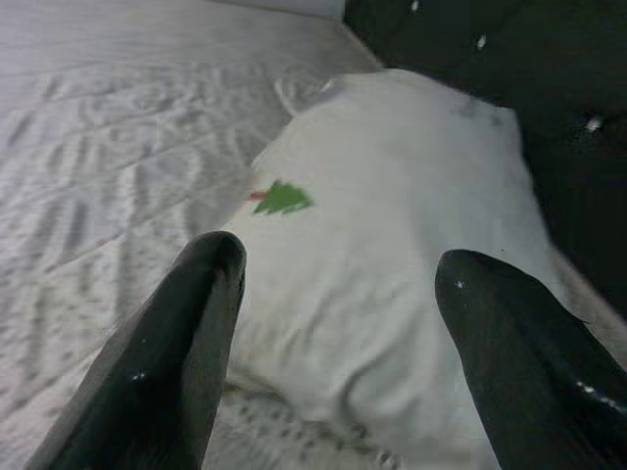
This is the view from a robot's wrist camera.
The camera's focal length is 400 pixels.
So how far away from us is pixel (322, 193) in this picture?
~310 mm
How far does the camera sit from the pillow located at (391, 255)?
~272 mm
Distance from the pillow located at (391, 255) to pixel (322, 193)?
~75 mm
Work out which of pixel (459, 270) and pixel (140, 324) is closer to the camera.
pixel (140, 324)
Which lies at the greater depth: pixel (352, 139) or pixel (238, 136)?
pixel (238, 136)
